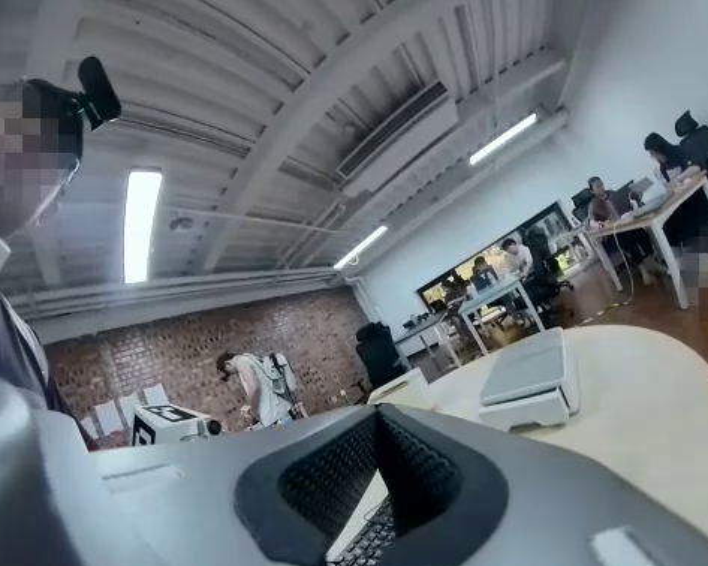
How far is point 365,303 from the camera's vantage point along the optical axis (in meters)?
5.142

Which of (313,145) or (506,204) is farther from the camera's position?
(506,204)

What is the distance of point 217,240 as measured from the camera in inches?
87.74

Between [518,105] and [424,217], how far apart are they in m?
2.518

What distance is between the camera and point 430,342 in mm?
4420

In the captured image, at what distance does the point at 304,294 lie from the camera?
430.6 centimetres

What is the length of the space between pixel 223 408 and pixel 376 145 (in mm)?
3275

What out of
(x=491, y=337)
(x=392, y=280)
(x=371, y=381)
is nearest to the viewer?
(x=371, y=381)

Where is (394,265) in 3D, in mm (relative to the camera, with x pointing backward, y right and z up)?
(-4798, 863, 377)

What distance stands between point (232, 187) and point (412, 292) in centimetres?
376.2

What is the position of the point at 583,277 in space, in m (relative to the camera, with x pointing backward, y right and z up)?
(-2.452, 3.470, 0.126)

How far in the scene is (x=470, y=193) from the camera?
3.835m

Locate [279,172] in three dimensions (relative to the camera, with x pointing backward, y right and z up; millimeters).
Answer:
(-2234, -797, 1148)

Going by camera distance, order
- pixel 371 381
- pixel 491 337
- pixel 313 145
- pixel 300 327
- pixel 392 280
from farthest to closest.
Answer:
pixel 392 280
pixel 300 327
pixel 491 337
pixel 371 381
pixel 313 145

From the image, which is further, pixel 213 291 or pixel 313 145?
pixel 213 291

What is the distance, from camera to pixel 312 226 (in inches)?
114.83

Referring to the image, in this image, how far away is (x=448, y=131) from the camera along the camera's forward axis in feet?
7.828

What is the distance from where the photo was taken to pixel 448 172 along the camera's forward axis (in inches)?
144.66

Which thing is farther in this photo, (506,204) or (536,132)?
(506,204)

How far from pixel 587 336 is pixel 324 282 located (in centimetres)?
457.5

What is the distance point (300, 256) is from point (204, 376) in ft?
7.180

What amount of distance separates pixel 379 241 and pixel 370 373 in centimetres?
268.1

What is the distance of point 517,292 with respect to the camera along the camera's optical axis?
109.05 inches
